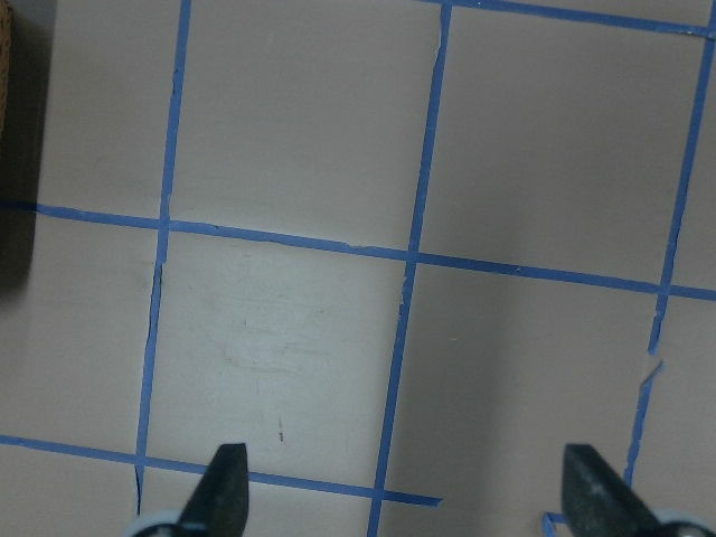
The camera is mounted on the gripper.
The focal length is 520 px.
Looking at this photo, what's the depth of the spot at pixel column 95, row 482 (centimeters)? Answer in JSON.
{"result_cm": 51.9}
What's the distance to the spot at pixel column 3, row 463 from the camera position (centimeters)? Answer in JSON.
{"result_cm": 51.9}
Is the spot at pixel column 322, row 35 more than 60 cm from where the picture was taken? Answer in JSON.
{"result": false}
